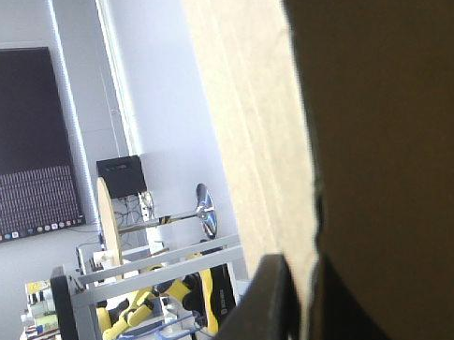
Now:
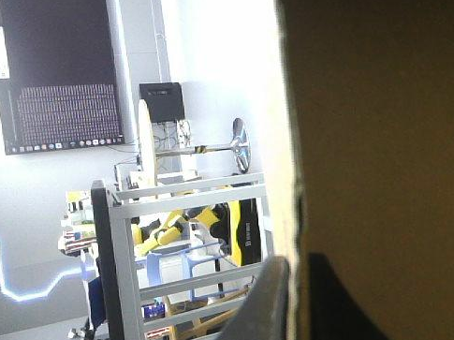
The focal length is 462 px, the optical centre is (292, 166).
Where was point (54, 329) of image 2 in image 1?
out of view
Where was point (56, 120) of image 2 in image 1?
[11, 208]
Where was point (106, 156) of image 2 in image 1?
[66, 240]
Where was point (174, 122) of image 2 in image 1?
[136, 195]
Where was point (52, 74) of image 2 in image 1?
[5, 162]
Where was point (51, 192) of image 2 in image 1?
[10, 285]
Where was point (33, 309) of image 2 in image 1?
out of view
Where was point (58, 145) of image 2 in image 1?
[15, 234]
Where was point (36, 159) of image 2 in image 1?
out of view
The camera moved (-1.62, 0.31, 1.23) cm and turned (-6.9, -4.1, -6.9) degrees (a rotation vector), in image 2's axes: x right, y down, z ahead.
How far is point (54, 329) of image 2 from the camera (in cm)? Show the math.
Same point in image 1: out of view, so can't triangulate
Depth by eye ≈ 432.2 cm
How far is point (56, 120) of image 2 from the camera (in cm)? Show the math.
Same point in image 1: (11, 208)
Lens distortion: small
Corrected for the turn = (11, 208) rotated by (6.9, 4.1, 6.9) degrees = (55, 121)
Shift in x = 55 - 56 = -1 px, too small to triangulate
Depth by eye ≈ 433.1 cm
